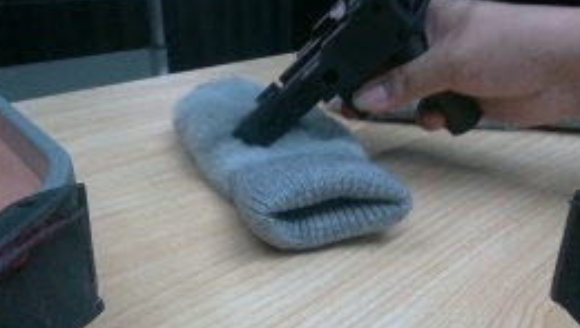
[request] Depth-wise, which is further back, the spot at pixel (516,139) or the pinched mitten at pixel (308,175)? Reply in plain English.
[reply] Checking the spot at pixel (516,139) against the pinched mitten at pixel (308,175), the farther from the camera turns out to be the spot at pixel (516,139).
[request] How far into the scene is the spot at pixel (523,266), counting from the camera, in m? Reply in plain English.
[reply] The camera sees the spot at pixel (523,266) at a depth of 0.228 m.
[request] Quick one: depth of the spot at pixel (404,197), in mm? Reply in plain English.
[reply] Relative to the camera, the spot at pixel (404,197) sits at a depth of 237 mm.
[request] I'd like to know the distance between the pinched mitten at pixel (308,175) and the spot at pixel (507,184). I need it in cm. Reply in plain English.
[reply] The vector from the pinched mitten at pixel (308,175) to the spot at pixel (507,184) has a length of 15.1 cm.
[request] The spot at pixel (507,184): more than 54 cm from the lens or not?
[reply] Nope.
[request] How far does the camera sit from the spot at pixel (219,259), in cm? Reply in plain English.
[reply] The distance between the lens and the spot at pixel (219,259) is 22.9 cm.
